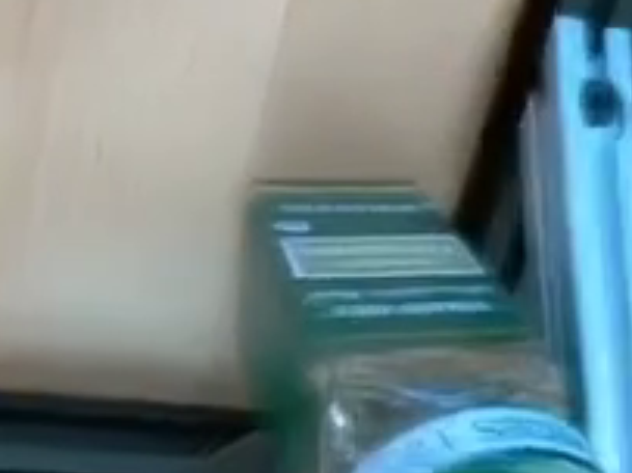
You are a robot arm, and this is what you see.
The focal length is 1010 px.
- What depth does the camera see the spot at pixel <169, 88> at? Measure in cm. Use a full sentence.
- In camera coordinates, the spot at pixel <169, 88> has a depth of 20.8 cm.
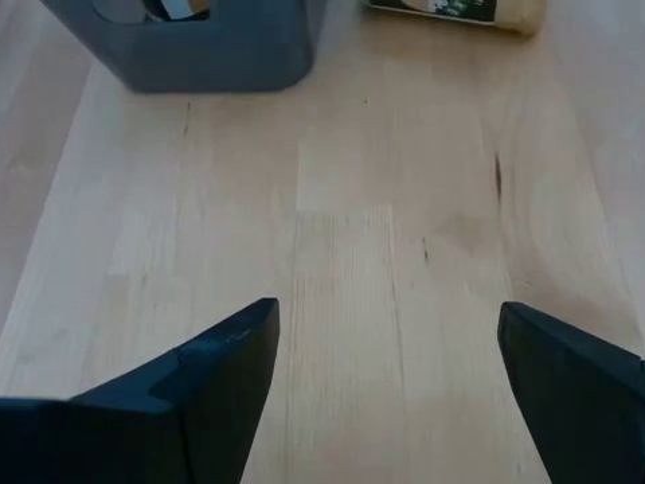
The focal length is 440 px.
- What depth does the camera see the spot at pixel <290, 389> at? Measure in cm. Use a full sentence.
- In camera coordinates, the spot at pixel <290, 389> has a depth of 17.5 cm.
